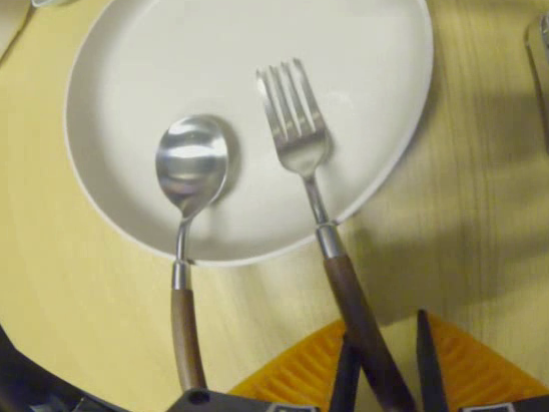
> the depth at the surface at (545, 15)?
Approx. 0.097m.
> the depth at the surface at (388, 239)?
Approx. 0.160m.
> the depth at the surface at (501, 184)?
Approx. 0.138m.
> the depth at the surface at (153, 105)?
Approx. 0.185m.
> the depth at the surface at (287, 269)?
Approx. 0.179m.
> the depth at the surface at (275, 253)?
Approx. 0.144m.
